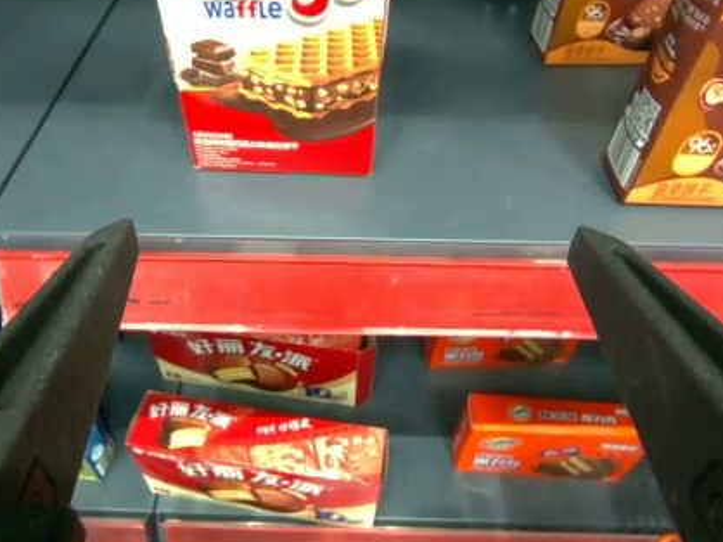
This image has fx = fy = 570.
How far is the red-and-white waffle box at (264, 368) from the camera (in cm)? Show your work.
True size: about 26.6 cm
Edge pixels: (160, 365), (375, 372)
Size in pixels = sqrt((375 - 160)^2 + (372 - 365)^2) = 215 px
Distance from the camera = focal length * true size / size in pixels = 570 * 26.6 / 215 = 70.5 cm
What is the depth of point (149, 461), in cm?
55.4
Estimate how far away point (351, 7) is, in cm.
27.1
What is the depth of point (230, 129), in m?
0.31
